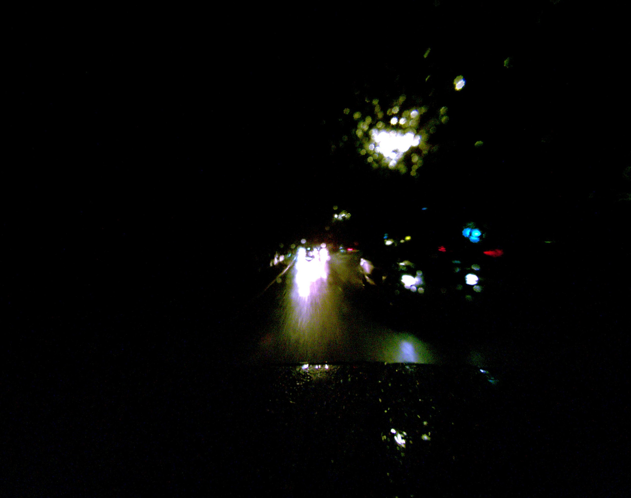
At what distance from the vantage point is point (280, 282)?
1116 cm

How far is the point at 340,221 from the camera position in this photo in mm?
53861

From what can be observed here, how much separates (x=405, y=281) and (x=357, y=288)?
320 centimetres

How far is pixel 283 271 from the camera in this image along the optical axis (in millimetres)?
15008

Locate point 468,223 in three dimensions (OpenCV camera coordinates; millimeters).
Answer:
(15911, -2968, 23201)

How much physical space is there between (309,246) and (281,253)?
10146 millimetres

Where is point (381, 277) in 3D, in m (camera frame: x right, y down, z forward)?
(1.79, 0.72, 6.09)

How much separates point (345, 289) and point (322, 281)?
83.6 inches

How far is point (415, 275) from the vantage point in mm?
5538

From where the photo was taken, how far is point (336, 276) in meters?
12.4

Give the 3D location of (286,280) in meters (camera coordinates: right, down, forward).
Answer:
(-1.61, 1.53, 11.74)

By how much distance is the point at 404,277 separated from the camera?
18.5 ft

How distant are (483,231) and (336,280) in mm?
19921

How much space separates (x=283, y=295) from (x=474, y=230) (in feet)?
76.9

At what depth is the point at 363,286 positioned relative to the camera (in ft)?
29.7

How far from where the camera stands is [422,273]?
566cm

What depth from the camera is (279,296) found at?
25.8 ft
